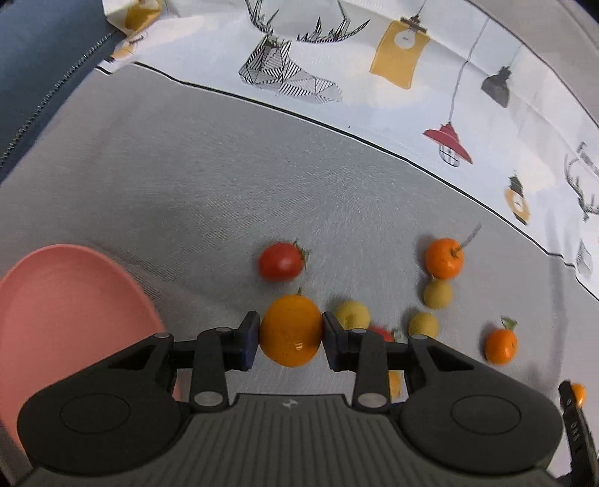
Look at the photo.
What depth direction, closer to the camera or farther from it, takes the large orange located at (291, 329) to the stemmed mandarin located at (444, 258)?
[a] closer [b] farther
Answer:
b
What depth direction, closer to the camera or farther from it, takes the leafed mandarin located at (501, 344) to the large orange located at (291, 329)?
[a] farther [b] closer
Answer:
b
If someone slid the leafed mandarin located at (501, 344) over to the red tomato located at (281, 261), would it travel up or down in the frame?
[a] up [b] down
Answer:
a
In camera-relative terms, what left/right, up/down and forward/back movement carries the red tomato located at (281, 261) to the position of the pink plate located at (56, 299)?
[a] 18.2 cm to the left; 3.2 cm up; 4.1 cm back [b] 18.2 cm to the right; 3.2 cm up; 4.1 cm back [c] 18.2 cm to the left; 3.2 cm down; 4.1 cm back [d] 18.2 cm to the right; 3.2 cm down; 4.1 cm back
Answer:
c
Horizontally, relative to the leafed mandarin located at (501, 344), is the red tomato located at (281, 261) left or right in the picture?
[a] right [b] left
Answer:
b
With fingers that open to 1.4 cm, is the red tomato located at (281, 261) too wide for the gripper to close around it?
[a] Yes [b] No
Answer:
a
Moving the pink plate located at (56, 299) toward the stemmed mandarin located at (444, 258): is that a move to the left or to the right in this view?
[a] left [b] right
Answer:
b
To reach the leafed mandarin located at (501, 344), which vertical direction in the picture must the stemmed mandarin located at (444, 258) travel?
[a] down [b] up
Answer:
a
